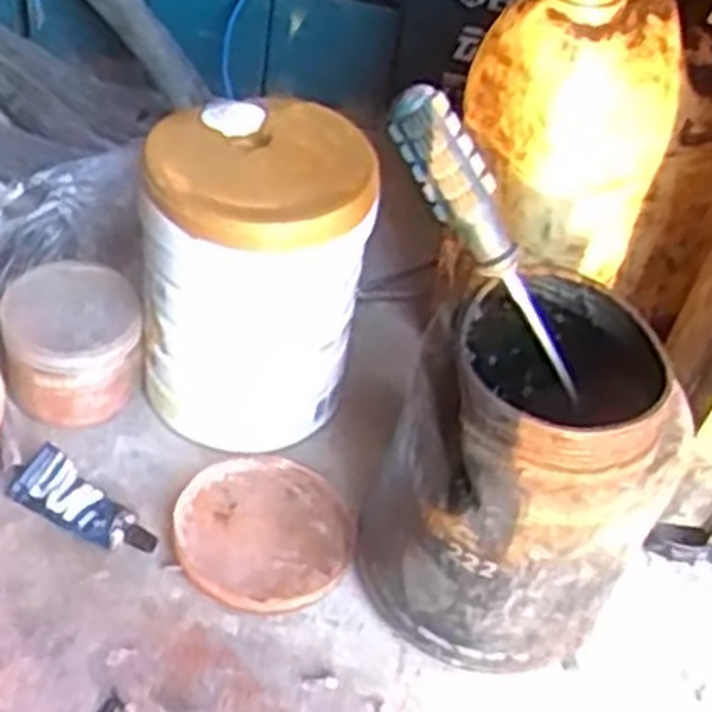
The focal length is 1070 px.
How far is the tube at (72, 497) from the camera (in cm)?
60.8
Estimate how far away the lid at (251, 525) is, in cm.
60.6
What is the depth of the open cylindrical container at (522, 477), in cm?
54.3
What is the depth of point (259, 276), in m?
0.567
